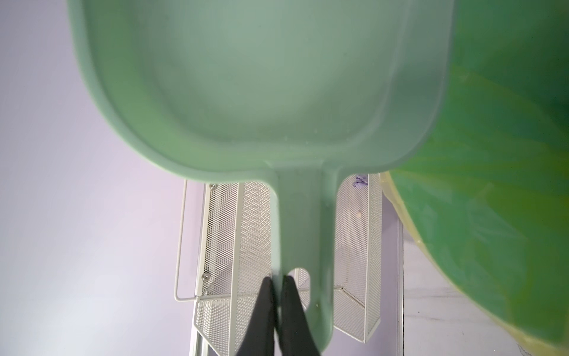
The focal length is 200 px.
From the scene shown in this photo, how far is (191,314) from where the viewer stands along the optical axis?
338 mm

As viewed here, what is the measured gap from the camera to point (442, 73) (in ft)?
0.299

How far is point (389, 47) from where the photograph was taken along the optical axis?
0.102 m

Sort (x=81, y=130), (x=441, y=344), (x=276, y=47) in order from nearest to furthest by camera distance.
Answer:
1. (x=276, y=47)
2. (x=81, y=130)
3. (x=441, y=344)

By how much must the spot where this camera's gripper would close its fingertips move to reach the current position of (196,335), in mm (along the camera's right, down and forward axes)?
(-138, 198, 239)

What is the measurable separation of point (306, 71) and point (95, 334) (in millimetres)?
454

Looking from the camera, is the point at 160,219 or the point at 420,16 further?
the point at 160,219

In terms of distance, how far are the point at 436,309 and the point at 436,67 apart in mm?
421

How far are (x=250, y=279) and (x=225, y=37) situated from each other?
0.220 meters

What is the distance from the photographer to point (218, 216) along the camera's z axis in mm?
343

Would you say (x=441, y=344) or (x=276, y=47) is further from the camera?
(x=441, y=344)

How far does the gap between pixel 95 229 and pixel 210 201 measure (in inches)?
7.00

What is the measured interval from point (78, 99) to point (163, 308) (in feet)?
1.114

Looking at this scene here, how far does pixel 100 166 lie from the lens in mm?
320

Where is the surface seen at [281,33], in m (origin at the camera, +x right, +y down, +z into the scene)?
(0.001, -0.055, 0.083)

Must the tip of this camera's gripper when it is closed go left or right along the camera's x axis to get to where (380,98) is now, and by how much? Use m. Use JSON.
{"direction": "right", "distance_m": 0.054}

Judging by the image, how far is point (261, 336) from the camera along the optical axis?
0.063m

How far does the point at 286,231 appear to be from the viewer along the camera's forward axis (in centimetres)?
8.4

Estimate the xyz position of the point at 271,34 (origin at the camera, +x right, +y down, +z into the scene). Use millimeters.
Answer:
(-3, -54, 82)

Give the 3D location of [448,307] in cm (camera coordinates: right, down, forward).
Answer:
(28.1, 20.5, 33.1)

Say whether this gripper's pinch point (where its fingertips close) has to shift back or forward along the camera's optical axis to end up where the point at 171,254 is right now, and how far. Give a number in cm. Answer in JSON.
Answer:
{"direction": "forward", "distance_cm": 24.4}

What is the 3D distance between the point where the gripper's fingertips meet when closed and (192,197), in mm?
297

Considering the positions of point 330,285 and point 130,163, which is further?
point 130,163

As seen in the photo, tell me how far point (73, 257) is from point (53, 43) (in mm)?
307

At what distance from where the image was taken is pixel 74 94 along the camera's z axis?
1.020 feet

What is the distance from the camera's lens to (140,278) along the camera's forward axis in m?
0.325

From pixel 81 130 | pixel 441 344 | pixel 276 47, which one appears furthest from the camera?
pixel 441 344
